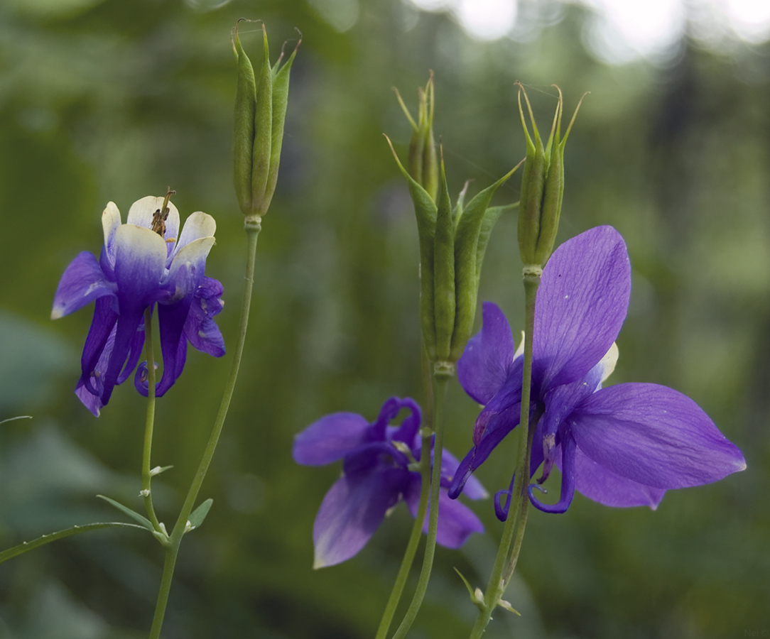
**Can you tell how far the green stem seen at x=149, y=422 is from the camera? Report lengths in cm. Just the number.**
13.9

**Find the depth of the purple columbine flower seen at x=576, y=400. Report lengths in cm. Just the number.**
14.8

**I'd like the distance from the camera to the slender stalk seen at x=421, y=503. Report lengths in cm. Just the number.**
14.6

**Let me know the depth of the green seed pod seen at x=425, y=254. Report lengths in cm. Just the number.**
14.3

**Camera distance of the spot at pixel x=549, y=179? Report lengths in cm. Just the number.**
13.8

